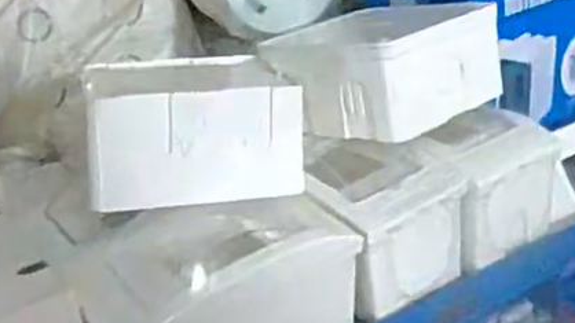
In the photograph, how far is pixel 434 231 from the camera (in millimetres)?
416

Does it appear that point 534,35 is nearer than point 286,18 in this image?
Yes

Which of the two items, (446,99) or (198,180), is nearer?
(198,180)

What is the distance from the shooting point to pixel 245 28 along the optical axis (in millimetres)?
562

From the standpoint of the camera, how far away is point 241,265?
357mm

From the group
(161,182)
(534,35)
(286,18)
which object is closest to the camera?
(161,182)

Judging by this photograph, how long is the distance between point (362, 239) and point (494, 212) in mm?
91

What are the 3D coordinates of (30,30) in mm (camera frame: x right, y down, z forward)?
(-182, -93, 562)

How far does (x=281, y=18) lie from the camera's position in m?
0.57

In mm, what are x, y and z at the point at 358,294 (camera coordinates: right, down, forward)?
(36, 67, 404)

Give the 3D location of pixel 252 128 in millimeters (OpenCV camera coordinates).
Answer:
(-16, -15, 362)

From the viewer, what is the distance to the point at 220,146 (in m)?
0.36

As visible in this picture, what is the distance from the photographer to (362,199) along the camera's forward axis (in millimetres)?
409

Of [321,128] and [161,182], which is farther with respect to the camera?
[321,128]

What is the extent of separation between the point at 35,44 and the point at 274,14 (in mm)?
172

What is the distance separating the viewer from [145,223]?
0.38 m

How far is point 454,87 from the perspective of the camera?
42.9cm

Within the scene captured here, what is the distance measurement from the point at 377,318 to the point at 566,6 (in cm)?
25.8

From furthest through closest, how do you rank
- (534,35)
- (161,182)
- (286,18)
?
(286,18), (534,35), (161,182)

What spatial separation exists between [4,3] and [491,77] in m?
0.34

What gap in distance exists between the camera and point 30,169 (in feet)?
1.82

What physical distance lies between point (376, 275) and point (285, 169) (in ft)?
0.25

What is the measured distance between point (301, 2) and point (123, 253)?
27.4cm
